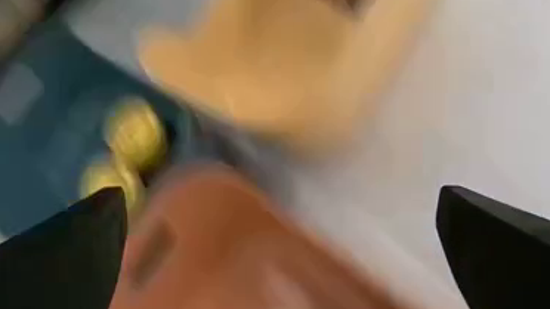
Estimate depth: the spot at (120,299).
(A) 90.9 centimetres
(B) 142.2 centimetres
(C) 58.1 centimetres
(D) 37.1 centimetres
D
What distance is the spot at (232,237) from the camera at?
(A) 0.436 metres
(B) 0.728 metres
A
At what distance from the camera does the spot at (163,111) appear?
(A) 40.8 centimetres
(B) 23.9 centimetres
A
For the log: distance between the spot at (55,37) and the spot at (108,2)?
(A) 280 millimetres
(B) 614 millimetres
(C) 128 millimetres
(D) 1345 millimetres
C
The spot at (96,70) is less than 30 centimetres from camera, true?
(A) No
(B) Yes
A
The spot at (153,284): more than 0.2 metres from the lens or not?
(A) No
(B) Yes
B
